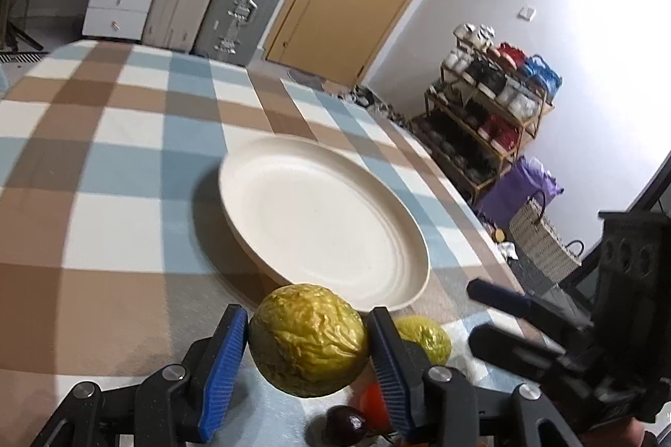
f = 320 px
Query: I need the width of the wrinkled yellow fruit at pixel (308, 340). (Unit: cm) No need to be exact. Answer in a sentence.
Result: The physical width of the wrinkled yellow fruit at pixel (308, 340) comes out to 5 centimetres.
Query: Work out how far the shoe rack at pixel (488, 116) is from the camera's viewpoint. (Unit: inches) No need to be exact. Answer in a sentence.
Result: From the lens, the shoe rack at pixel (488, 116) is about 66 inches away.
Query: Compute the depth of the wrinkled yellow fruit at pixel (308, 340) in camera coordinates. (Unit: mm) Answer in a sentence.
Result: The distance between the lens and the wrinkled yellow fruit at pixel (308, 340) is 106 millimetres.
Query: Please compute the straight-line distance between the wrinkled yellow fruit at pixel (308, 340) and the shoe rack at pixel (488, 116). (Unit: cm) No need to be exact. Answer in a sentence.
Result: The distance separating the wrinkled yellow fruit at pixel (308, 340) and the shoe rack at pixel (488, 116) is roughly 210 centimetres.
